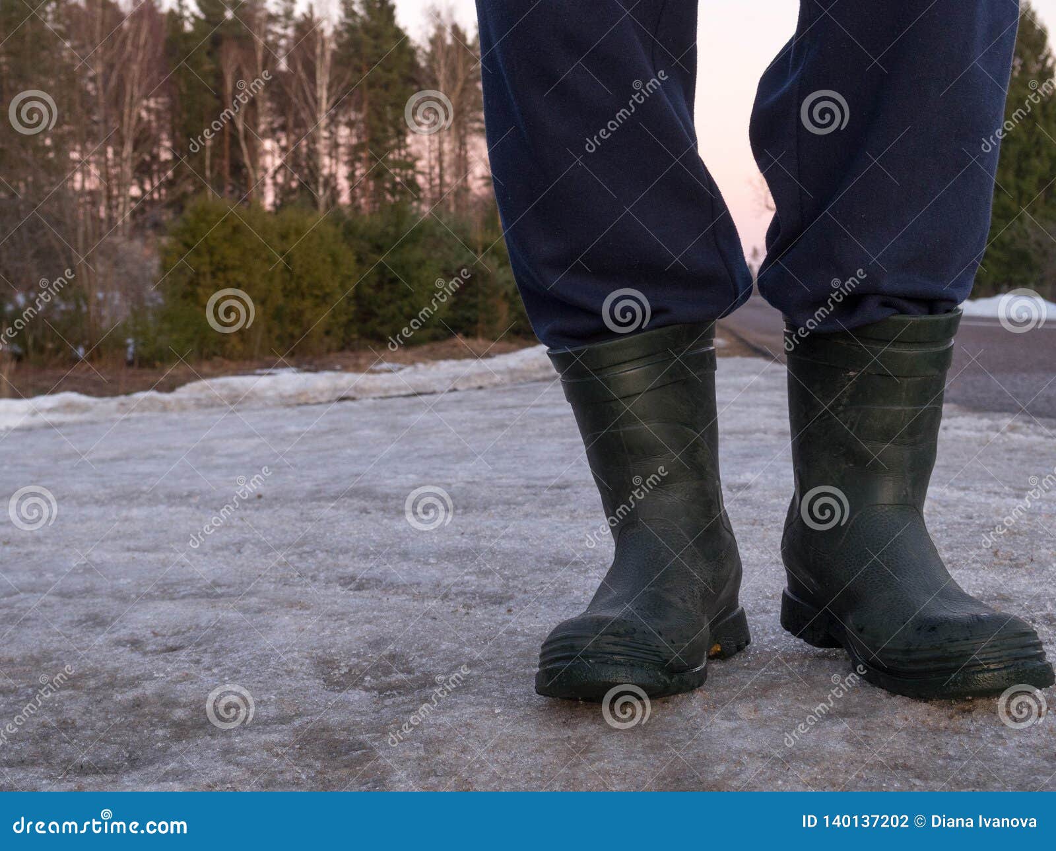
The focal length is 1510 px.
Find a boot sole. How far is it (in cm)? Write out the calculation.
Location: (639, 676)
Endpoints: (538, 693), (751, 642)
Apparent size = sqrt((751 - 538)^2 + (693 - 642)^2) = 219 px
Actual size: about 15.2 cm
Distance = focal length * actual size / apparent size = 1510 * 15.2 / 219 = 104.8 cm
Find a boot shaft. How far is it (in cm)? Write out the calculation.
Location: (649, 422)
Endpoints: (629, 338), (689, 536)
Apparent size = sqrt((689 - 629)^2 + (536 - 338)^2) = 207 px
Actual size: about 15.6 cm
Distance = focal length * actual size / apparent size = 1510 * 15.6 / 207 = 113.8 cm
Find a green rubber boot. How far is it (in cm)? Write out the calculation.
Location: (649, 520)
Endpoints: (647, 694), (656, 330)
Apparent size = sqrt((656 - 647)^2 + (694 - 330)^2) = 364 px
Actual size: about 27.4 cm
Distance = focal length * actual size / apparent size = 1510 * 27.4 / 364 = 113.7 cm
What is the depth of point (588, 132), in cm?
112.0
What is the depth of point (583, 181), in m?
1.122
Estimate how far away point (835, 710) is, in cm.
103.7
